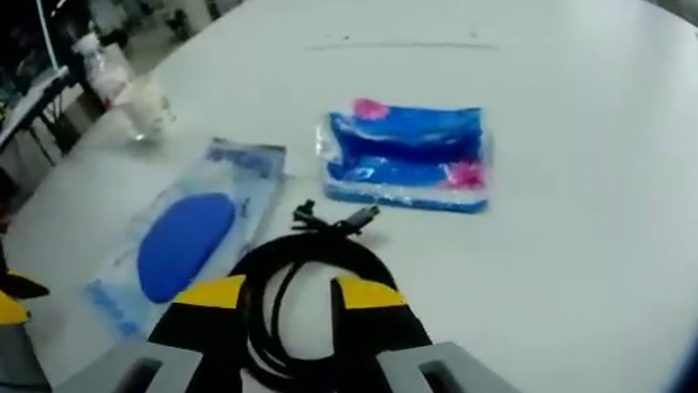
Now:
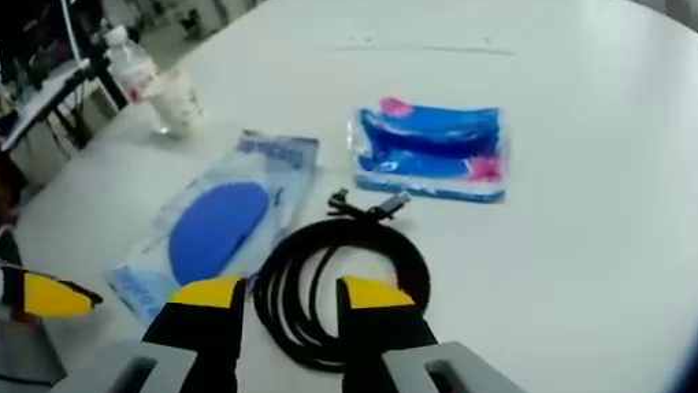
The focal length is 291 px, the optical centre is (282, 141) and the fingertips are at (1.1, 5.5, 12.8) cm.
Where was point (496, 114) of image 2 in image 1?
[478, 115]
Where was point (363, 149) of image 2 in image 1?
[333, 156]
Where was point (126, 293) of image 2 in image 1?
[98, 307]
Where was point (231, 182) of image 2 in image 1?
[199, 193]
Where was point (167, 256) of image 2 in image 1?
[136, 270]
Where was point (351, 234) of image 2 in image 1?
[316, 250]
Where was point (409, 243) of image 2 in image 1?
[377, 259]
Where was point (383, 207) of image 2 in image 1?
[351, 221]
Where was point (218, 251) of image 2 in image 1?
[185, 265]
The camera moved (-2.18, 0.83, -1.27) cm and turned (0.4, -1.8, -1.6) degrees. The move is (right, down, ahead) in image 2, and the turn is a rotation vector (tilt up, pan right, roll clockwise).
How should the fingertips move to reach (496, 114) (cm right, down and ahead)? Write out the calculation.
Same point in image 1: (478, 115)
Lens distortion: too large to triangulate
Depth ~ 18.9 cm
Right of the camera ~ 17.3 cm
Down from the camera ~ -2.2 cm
Offset = (right, down, depth) - fingertips = (17.3, -2.2, 18.9) - (1.1, 5.5, 12.8) = (16.2, -7.7, 6.1) cm
Between the fingers? no
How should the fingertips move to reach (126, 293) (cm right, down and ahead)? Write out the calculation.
Same point in image 1: (98, 307)
Lens distortion: too large to triangulate
Depth ~ 18.5 cm
Right of the camera ~ -12.6 cm
Down from the camera ~ 12.2 cm
Offset = (right, down, depth) - fingertips = (-12.6, 12.2, 18.5) - (1.1, 5.5, 12.8) = (-13.7, 6.7, 5.7) cm
Between the fingers? no
